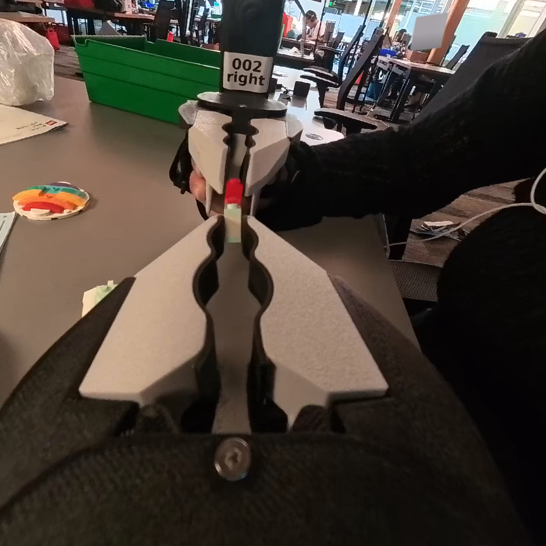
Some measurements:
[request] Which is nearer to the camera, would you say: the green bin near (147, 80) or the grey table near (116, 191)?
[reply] grey table
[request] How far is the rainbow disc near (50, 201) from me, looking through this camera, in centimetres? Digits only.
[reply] 25.7
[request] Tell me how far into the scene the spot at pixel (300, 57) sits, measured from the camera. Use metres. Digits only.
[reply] 3.161
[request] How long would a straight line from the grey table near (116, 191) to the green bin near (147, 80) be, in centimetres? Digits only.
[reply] 27.8
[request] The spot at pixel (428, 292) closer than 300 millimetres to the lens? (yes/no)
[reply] No
